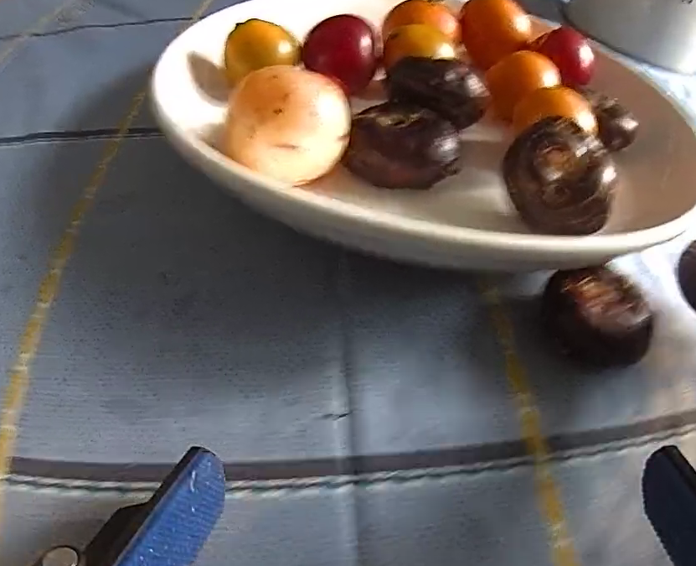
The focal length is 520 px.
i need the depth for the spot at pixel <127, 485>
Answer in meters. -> It's 0.121 m away.
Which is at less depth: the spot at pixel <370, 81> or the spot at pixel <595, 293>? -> The spot at pixel <595, 293> is nearer the lens.
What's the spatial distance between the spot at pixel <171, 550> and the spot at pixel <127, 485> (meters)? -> Roughly 0.045 m in a straight line.
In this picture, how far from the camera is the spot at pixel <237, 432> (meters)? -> 0.134 m from the camera.
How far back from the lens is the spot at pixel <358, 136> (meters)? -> Approximately 0.177 m.
